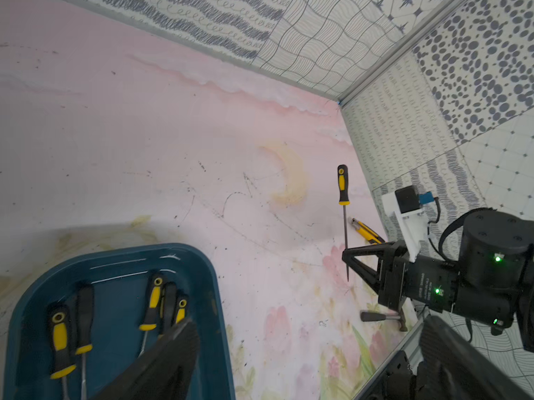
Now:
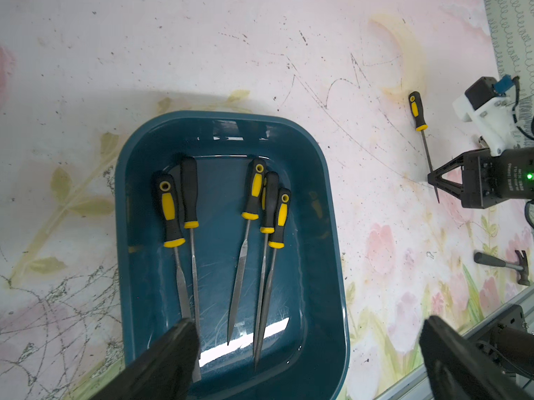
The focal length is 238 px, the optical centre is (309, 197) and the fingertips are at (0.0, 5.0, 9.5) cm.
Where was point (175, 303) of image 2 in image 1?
out of view
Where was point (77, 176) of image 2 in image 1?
out of view
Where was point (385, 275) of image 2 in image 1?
[282, 352]
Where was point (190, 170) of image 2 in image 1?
[87, 297]
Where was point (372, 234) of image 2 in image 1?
[268, 317]
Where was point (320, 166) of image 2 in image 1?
[211, 276]
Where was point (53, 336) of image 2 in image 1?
out of view
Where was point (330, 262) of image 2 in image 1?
[221, 355]
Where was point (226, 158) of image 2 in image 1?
[125, 278]
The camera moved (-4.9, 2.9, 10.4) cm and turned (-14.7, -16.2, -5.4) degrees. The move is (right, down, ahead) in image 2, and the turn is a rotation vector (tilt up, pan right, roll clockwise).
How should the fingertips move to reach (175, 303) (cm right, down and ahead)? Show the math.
Same point in image 1: out of view, so can't triangulate
Depth by eye ≈ 21.4 cm
Right of the camera ≈ -12.1 cm
Down from the camera ≈ 9.0 cm
Offset = (right, down, depth) - fingertips = (-12.1, 9.0, 21.4) - (0.0, 5.0, 9.5) = (-12.1, 4.0, 11.9) cm
Would closing now pinch that exact spot? no
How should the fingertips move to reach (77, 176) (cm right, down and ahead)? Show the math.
Same point in image 1: out of view, so can't triangulate
Depth by eye ≈ 19.7 cm
Right of the camera ≈ -19.3 cm
Down from the camera ≈ -1.6 cm
Offset = (right, down, depth) - fingertips = (-19.3, -1.6, 19.7) - (0.0, 5.0, 9.5) = (-19.3, -6.6, 10.2) cm
Would closing now pinch that exact spot? no
